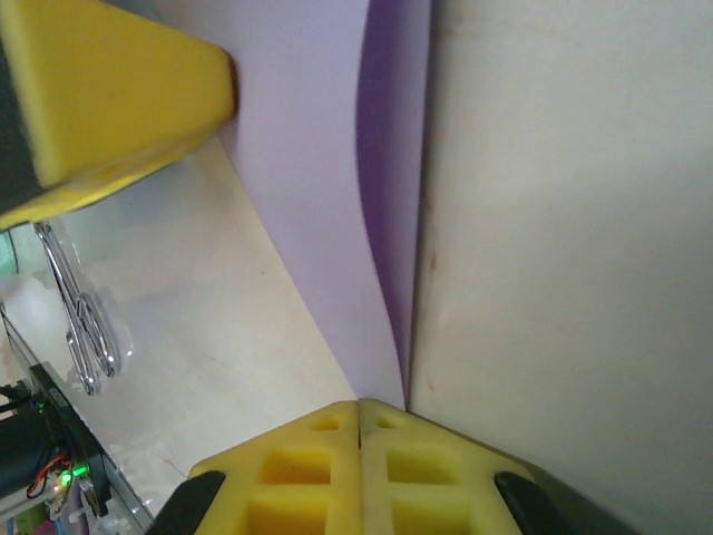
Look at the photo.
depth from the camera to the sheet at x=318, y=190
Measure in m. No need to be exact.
0.09
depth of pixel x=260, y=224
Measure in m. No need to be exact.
0.10
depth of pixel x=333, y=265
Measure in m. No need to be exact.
0.09
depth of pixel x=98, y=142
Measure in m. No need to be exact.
0.08
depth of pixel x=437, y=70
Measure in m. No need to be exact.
0.06
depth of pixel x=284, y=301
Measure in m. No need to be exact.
0.10
